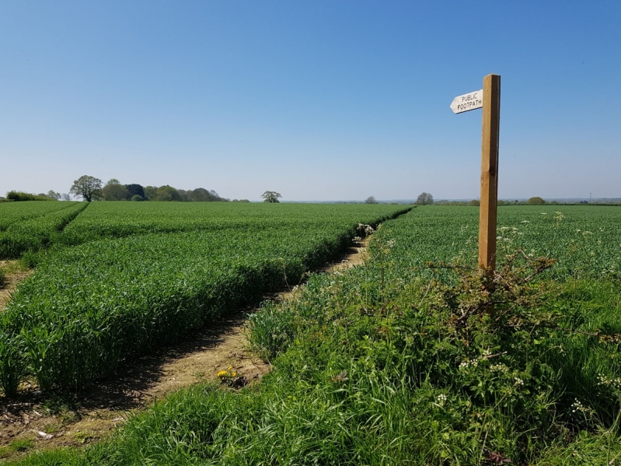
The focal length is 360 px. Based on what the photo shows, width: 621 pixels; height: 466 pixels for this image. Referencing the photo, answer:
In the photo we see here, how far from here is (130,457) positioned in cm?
294

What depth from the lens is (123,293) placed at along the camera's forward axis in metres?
5.85

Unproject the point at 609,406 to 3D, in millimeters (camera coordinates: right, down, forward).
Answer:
(2719, 1575, 3250)

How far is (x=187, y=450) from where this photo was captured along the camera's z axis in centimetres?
284

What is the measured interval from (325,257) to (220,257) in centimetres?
473

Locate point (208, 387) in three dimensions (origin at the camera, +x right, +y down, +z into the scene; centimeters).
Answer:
(-125, 188, 438)

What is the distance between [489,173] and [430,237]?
41.3ft

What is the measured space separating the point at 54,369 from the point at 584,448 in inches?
212

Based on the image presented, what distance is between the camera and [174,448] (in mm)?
2941

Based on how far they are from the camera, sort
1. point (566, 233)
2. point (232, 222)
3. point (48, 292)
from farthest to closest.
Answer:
point (232, 222) → point (566, 233) → point (48, 292)

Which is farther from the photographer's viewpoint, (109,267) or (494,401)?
(109,267)

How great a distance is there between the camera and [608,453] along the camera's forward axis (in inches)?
101

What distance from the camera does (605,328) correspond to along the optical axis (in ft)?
14.9

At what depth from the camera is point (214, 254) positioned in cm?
1089

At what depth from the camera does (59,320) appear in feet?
15.0

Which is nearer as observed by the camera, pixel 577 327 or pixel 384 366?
pixel 384 366

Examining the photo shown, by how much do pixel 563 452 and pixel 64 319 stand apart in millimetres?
5640

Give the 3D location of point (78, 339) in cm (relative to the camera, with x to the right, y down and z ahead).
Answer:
(-288, 132, 443)

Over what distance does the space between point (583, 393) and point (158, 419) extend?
393 cm

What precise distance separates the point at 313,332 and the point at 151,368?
2.65m

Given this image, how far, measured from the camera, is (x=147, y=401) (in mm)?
4363

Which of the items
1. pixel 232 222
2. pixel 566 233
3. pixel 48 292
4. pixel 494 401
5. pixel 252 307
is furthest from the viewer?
pixel 232 222

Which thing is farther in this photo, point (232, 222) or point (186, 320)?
point (232, 222)
